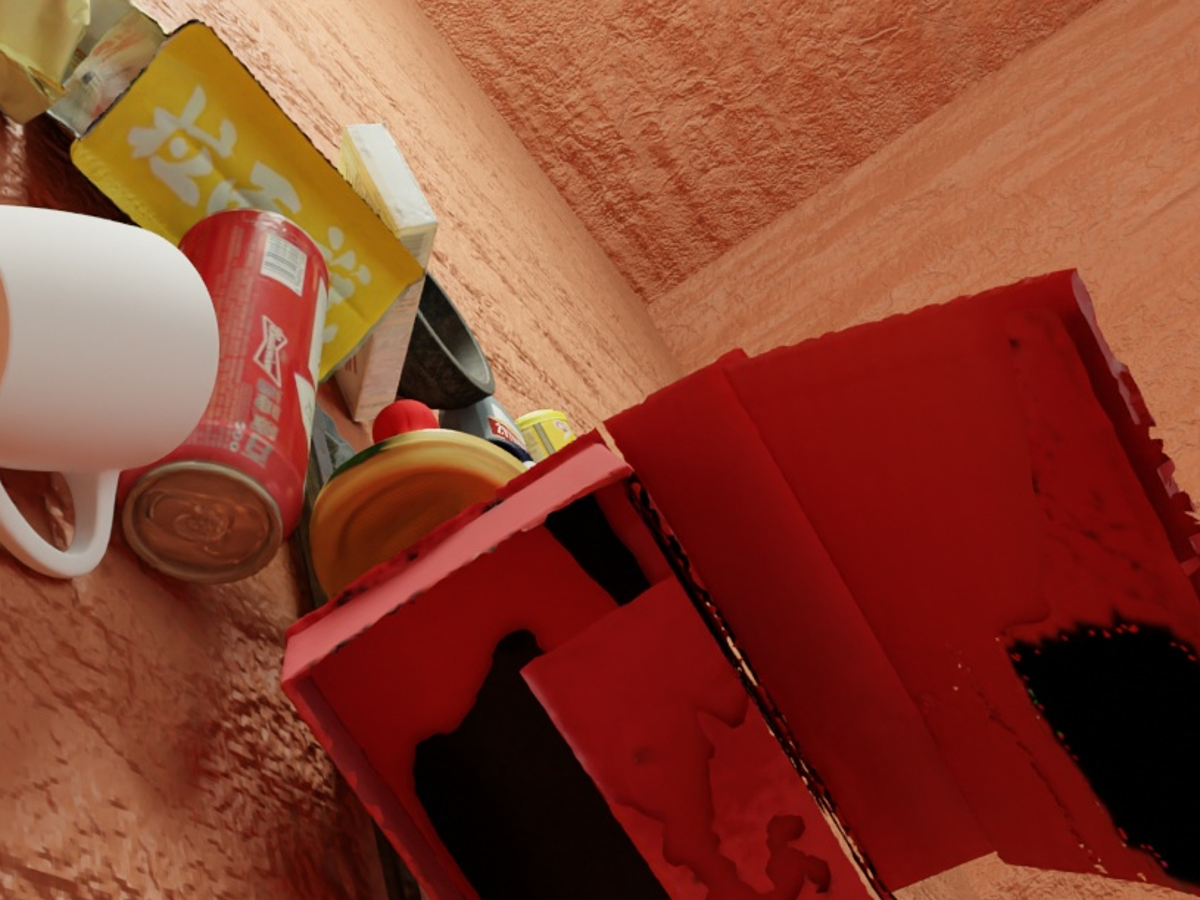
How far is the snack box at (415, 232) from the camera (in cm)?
74.9
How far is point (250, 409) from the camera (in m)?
0.492
